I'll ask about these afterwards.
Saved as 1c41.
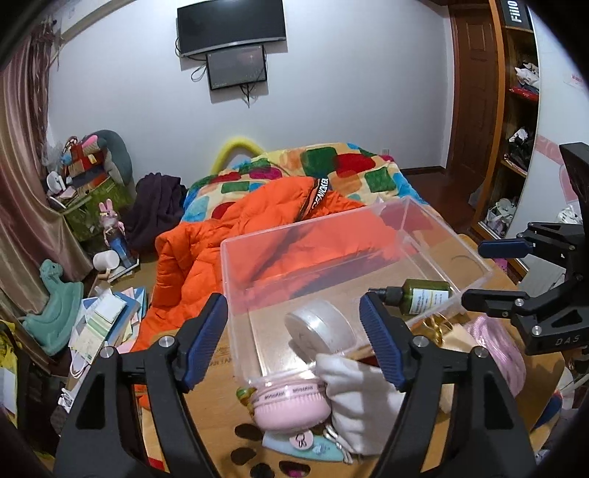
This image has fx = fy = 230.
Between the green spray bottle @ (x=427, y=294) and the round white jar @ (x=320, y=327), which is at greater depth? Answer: the green spray bottle
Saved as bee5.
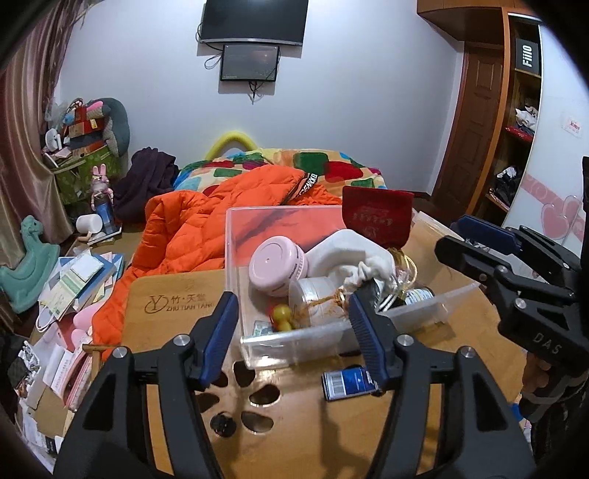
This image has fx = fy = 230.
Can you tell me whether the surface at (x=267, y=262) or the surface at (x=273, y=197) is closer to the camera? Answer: the surface at (x=267, y=262)
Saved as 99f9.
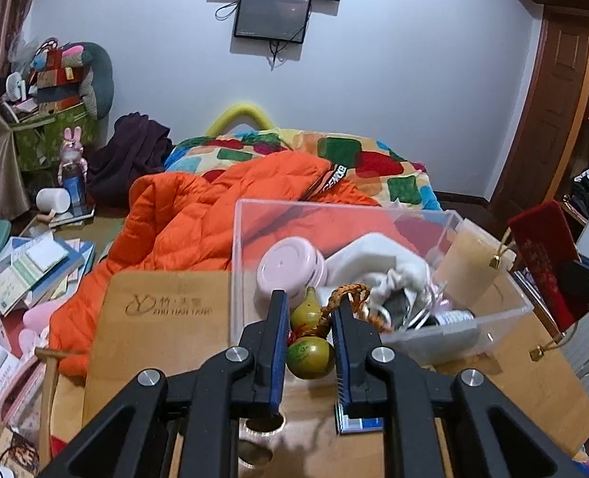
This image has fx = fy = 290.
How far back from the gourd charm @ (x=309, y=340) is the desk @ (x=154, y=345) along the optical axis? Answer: 11.4 centimetres
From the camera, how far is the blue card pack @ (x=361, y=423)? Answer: 17.9 centimetres
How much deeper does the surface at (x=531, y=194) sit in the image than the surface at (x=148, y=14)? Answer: 55.4 centimetres
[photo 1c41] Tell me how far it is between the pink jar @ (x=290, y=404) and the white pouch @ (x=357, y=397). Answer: 4.5 centimetres
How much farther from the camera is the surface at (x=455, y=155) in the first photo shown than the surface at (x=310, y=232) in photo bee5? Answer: 158.9 centimetres
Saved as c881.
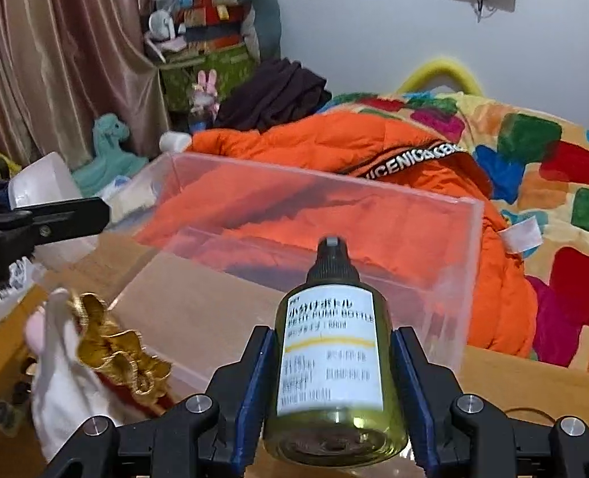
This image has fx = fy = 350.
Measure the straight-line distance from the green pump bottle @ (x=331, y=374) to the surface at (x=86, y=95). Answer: 201.5 centimetres
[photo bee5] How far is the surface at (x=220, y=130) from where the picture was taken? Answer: 150.2 centimetres
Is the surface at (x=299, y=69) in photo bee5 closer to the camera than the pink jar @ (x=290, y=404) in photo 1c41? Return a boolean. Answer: false
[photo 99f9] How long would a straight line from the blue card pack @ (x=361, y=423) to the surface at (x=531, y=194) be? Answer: 240.5 centimetres
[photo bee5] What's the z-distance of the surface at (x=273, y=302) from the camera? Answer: 24.0 centimetres
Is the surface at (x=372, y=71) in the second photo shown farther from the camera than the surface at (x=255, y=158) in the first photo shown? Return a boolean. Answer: true
